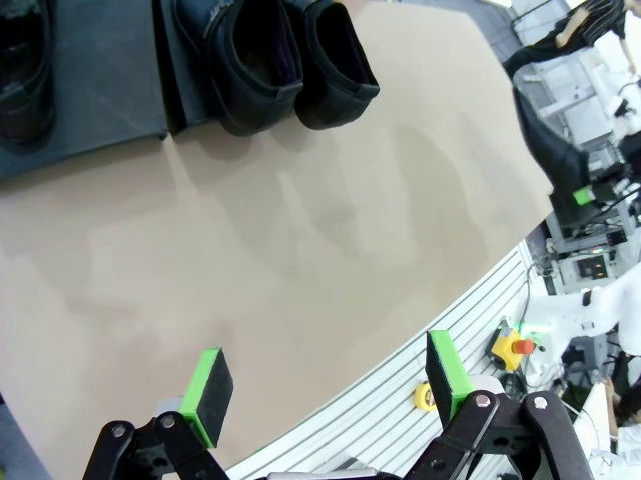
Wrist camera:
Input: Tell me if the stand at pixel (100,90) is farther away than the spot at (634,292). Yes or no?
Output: No.
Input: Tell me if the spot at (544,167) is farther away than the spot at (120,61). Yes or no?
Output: Yes.
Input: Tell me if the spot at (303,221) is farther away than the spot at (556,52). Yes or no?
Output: No.
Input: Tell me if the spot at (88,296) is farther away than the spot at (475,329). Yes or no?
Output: No.
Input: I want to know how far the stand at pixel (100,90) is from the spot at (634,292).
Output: approx 101.1 centimetres
